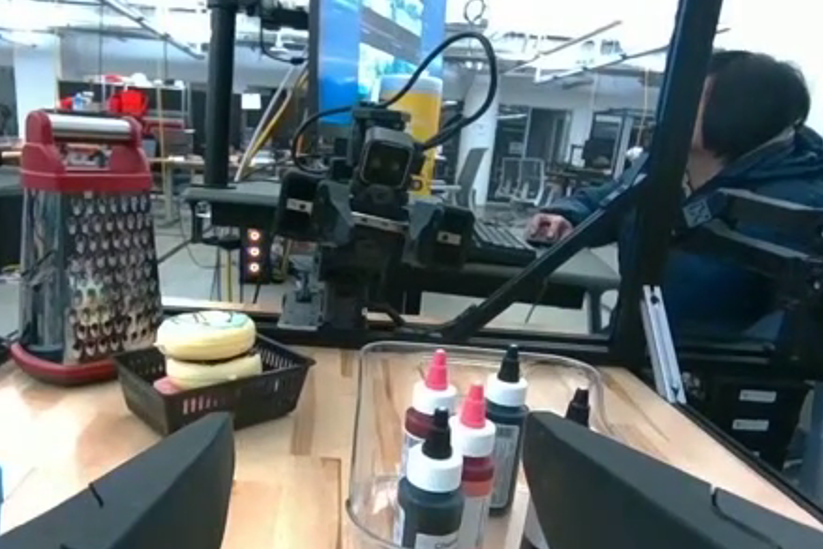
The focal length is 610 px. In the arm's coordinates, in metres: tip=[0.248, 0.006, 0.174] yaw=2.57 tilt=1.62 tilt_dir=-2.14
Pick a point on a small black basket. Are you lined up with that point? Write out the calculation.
Small black basket: pixel (214, 383)
Where the gripper would land, going straight down: below the image
Offset right in the image ≈ -0.097 m
Offset up in the image ≈ 0.367 m
Image right, in the arm's axes = (cos(yaw), sin(yaw)) = (cos(2.57), sin(2.57)) = (-0.841, 0.541)
Image up, in the arm's axes = (-sin(yaw), cos(yaw)) = (-0.541, -0.841)
Move = offset right × image right + offset up × image up = -0.097 × (-0.841, 0.541) + 0.367 × (-0.541, -0.841) = (-0.117, -0.361) m
Target = tip + move = (0.248, 0.006) + (-0.117, -0.361) = (0.131, -0.355) m
Length of the move = √((-0.117)² + (-0.361)²) = 0.379 m
Lined up (within 0.02 m)? 0.379 ≥ 0.02, so no
